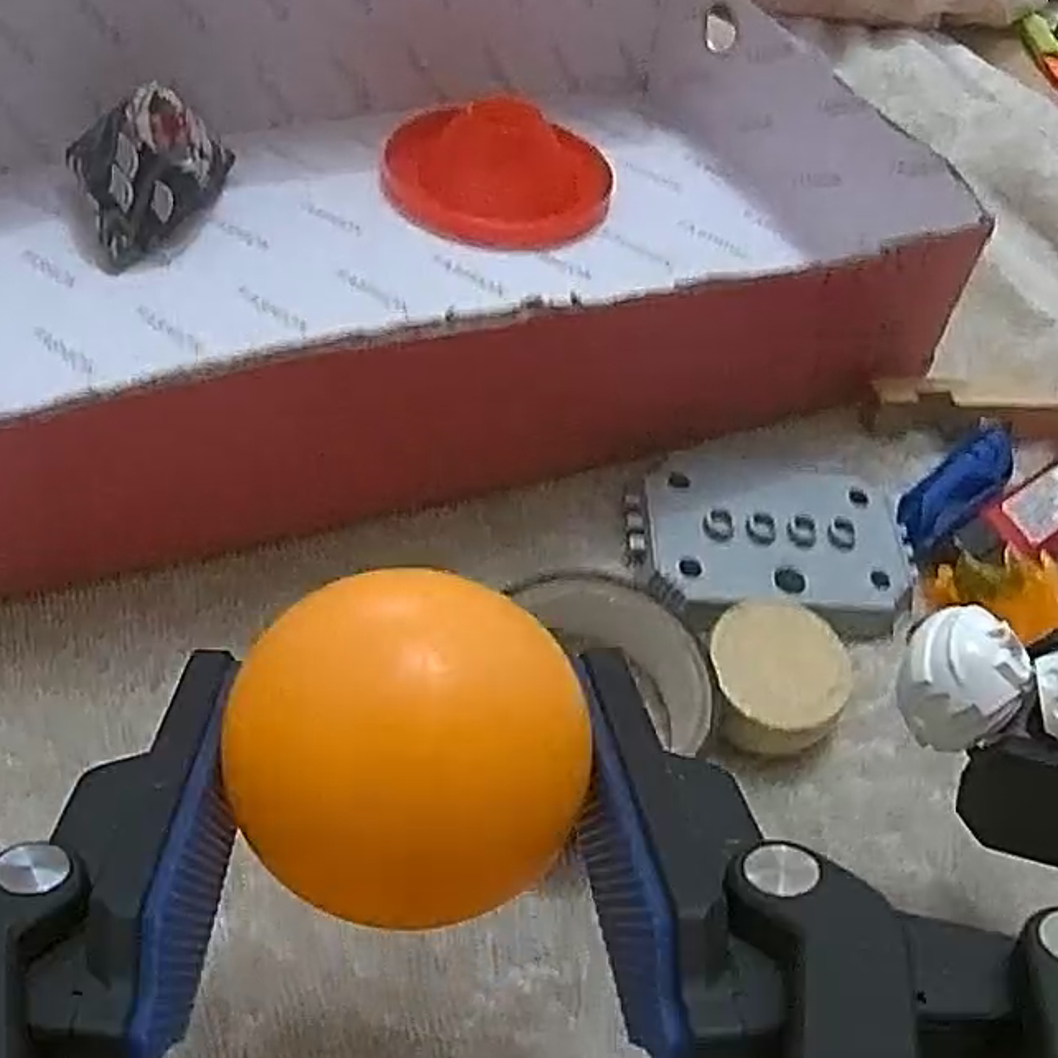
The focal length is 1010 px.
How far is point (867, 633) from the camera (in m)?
0.201
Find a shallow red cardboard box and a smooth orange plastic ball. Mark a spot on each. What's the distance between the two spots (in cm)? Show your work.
Shallow red cardboard box: at (381, 445), depth ≈ 20.0 cm
Smooth orange plastic ball: at (406, 745), depth ≈ 9.1 cm
Offset across the image ≈ 2.5 cm
Depth offset = 20.0 - 9.1 = 10.9 cm
Total distance = sqrt(offset across the image^2 + depth offset^2) = sqrt(2.5^2 + 10.9^2) = 11.2 cm
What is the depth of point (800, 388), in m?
0.239
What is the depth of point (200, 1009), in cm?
14.1
